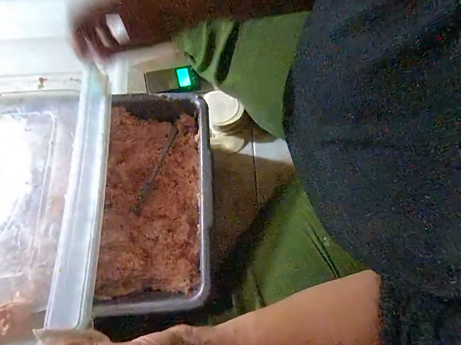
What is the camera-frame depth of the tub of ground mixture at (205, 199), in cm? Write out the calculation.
Edge pixels: (152, 93), (148, 313)
Actual span across the line of sight: about 33.6 cm
Apparent span = sqrt((152 - 148)^2 + (313 - 93)^2) = 220 px
Focal length: about 270 px
Distance from the camera = focal length * actual span / apparent span = 270 * 33.6 / 220 = 41.2 cm
